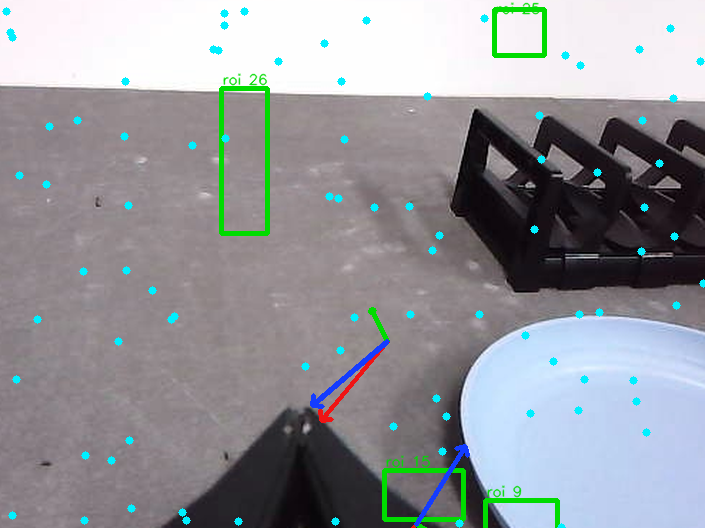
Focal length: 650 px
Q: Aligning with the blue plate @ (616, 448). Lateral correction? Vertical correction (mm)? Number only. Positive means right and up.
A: (+140, -90)
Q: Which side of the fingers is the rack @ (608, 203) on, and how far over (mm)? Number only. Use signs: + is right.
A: +188
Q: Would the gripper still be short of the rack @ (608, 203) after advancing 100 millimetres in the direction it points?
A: Yep
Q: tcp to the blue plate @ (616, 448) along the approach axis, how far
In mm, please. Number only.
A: 130
